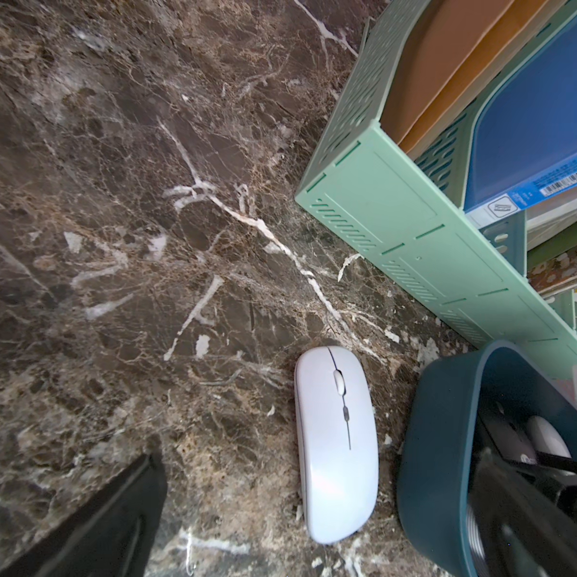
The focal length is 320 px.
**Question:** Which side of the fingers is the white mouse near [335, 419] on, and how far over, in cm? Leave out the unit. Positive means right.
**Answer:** +1.2

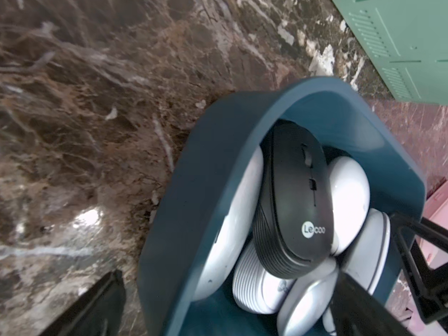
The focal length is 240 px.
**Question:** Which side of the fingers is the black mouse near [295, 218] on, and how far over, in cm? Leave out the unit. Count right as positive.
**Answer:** +4.0

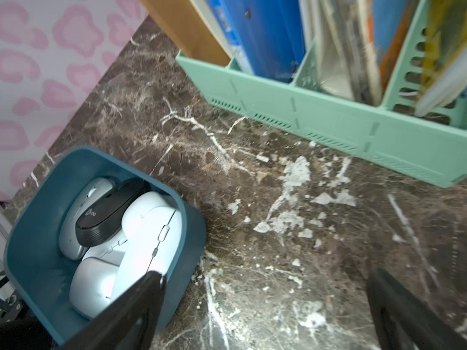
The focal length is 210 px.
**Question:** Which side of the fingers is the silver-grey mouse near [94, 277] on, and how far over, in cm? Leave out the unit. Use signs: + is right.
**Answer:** -18.8

